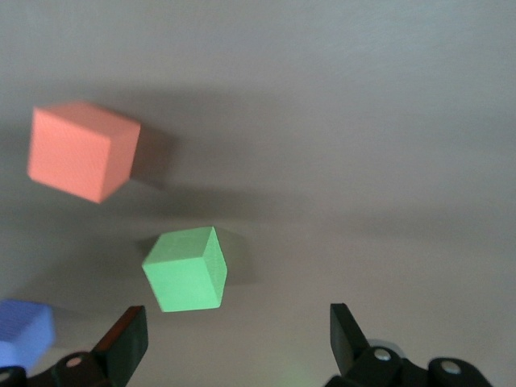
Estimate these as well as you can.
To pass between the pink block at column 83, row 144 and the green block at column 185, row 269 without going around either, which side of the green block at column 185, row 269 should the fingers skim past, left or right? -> left
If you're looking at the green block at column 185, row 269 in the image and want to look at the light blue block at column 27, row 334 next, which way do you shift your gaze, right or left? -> left
